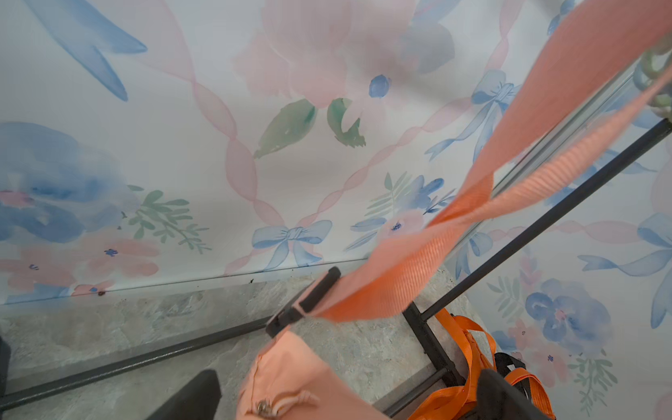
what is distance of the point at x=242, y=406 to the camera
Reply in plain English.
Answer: In camera coordinates, the point at x=242, y=406 has a depth of 24.9cm.
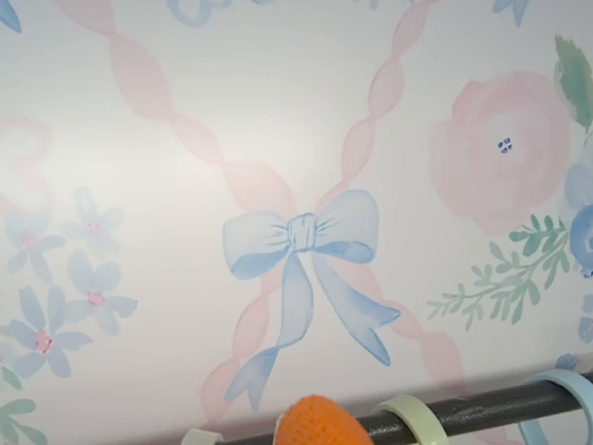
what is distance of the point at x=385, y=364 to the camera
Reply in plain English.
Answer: In camera coordinates, the point at x=385, y=364 has a depth of 43.0cm.
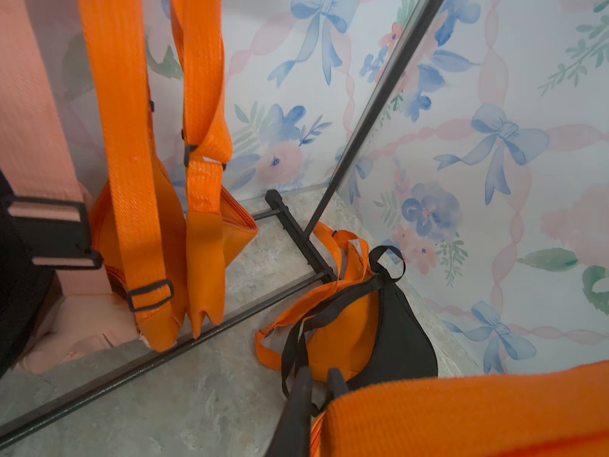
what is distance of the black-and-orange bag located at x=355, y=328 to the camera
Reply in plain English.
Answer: In camera coordinates, the black-and-orange bag located at x=355, y=328 has a depth of 48.7cm.
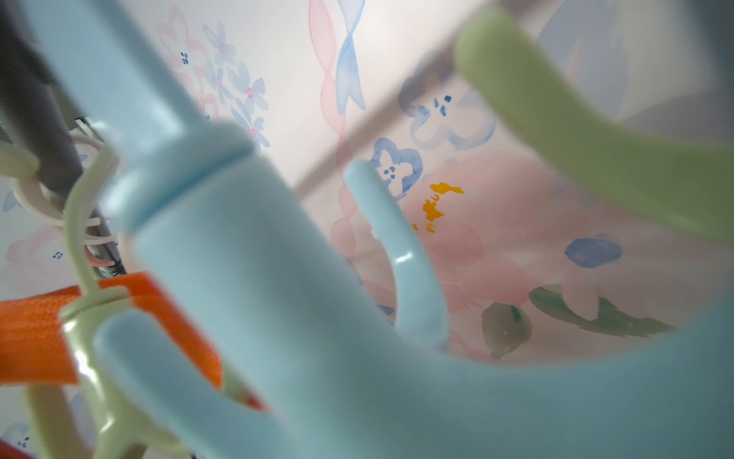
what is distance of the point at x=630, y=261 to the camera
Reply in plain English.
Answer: In camera coordinates, the point at x=630, y=261 has a depth of 18.2cm.
